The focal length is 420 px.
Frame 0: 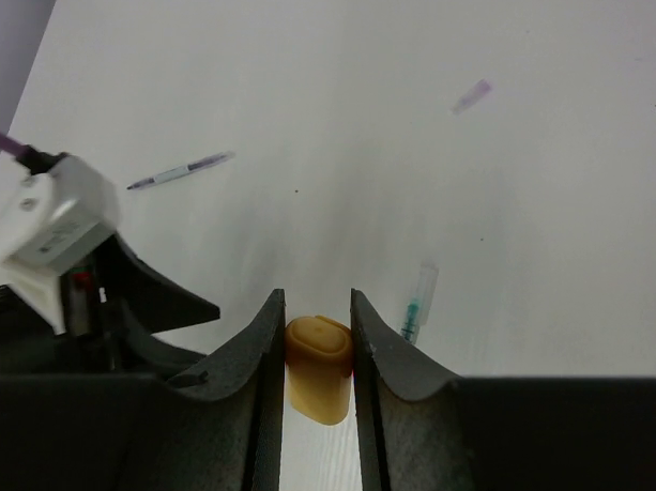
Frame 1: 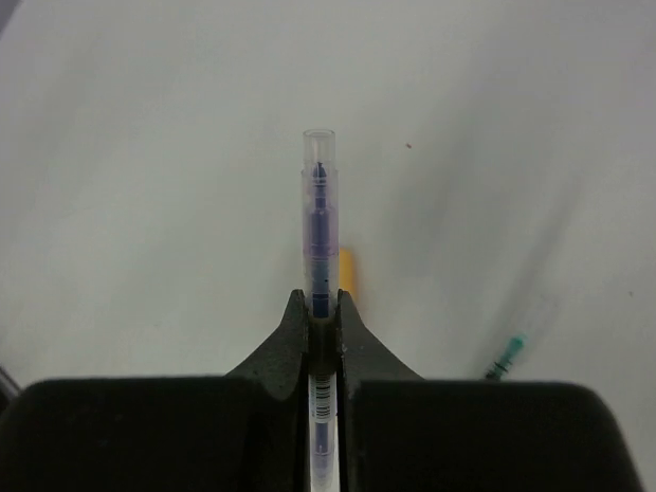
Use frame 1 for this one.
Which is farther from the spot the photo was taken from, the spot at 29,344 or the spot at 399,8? The spot at 29,344
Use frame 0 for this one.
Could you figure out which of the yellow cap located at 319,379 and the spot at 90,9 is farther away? The spot at 90,9
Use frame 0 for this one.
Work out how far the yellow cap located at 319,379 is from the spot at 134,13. 25.3 inches
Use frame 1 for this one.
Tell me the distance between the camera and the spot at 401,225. 11.5 inches
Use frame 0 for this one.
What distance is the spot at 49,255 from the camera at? 6.8 inches
